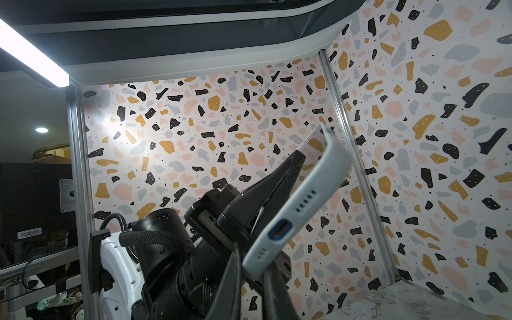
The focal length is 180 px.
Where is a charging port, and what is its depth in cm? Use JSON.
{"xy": [279, 230], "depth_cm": 7.2}
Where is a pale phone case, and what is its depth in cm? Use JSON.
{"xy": [304, 199], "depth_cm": 6.5}
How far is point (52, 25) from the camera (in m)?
1.433
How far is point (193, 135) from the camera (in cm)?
72.1
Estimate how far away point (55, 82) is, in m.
0.545
